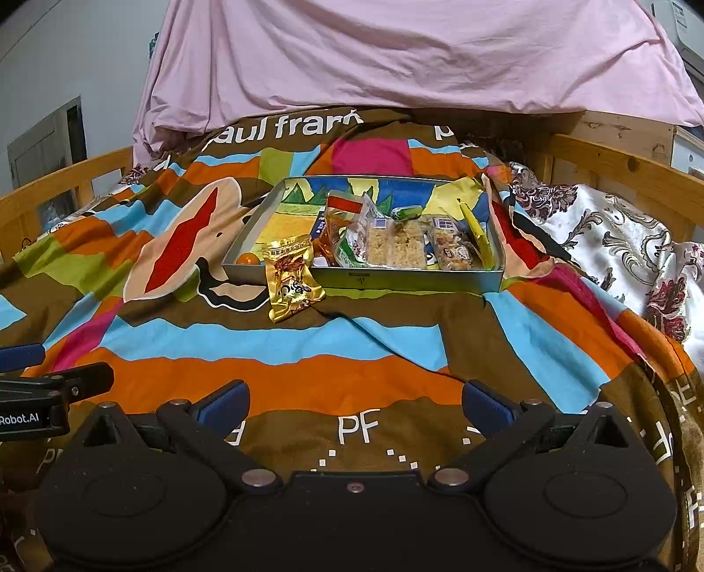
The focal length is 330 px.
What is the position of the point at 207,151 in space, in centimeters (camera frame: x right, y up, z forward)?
(-31.7, 32.6, 59.9)

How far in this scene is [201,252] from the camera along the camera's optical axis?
0.44 metres

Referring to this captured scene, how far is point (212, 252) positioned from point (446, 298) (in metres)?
0.31

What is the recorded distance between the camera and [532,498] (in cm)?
4.5

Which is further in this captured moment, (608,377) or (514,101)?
(514,101)

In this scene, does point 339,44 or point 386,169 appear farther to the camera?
point 339,44

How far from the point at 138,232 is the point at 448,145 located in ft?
1.96

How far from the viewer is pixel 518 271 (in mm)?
372

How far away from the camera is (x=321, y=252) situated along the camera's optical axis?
15.37 inches

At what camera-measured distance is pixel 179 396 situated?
232 mm

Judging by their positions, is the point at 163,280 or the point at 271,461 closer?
the point at 271,461

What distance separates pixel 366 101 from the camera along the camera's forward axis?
0.64m

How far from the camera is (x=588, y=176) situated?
18.23 inches

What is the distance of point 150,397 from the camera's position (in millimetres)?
230

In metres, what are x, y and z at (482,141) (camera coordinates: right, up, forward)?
(0.317, 0.407, 0.708)

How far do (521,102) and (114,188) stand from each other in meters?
0.92

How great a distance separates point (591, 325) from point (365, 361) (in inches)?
7.64

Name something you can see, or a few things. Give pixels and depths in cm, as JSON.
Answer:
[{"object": "pink sheet", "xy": [396, 52], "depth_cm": 56.8}, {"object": "gold snack packet", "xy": [291, 278], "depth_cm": 35.7}, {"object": "small orange ball", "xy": [247, 259], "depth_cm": 42.8}, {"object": "colourful striped bedspread", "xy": [308, 347], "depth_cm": 29.4}, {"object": "shallow metal tray", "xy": [387, 279], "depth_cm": 36.9}]
